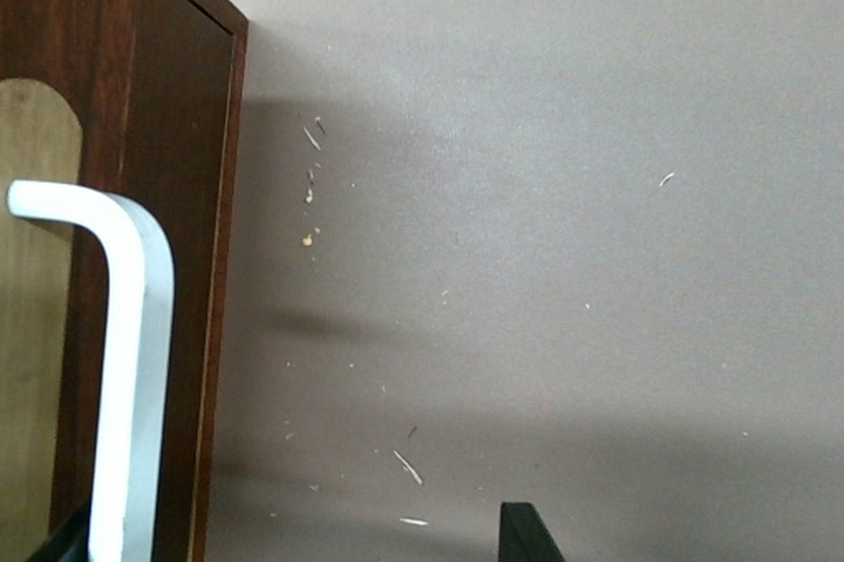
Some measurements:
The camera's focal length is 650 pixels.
- the handle at x=133, y=370 offset from fingertips: 29 millimeters to the left / 50 millimeters up / 45 millimeters back.
